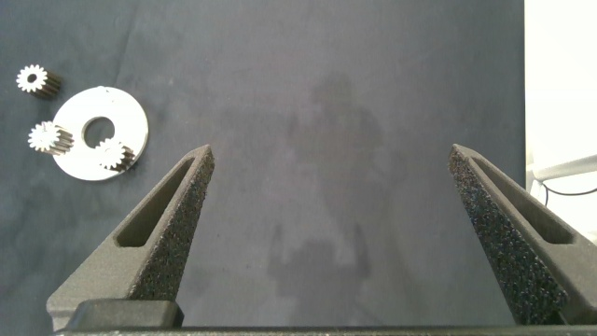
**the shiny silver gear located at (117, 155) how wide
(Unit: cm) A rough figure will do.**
5 cm

